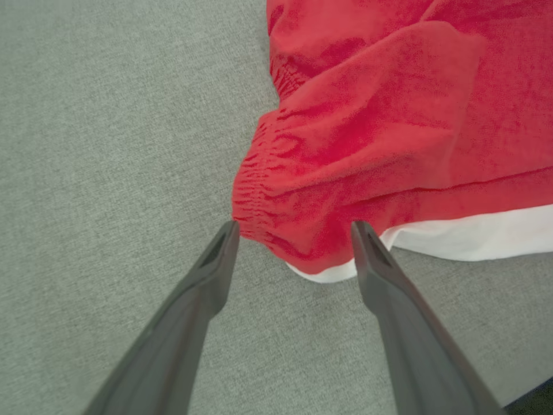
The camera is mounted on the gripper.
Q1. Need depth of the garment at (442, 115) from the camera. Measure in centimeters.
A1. 10.9 cm, roughly.

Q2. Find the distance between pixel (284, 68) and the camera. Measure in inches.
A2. I'd estimate 5.6 in.

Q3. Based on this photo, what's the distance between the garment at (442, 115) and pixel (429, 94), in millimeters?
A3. I'd say 10 mm.

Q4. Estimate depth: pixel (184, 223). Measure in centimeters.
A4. Pixel (184, 223) sits about 14.4 cm away.

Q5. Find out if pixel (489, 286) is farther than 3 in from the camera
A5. yes

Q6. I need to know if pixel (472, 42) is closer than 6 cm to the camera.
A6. no

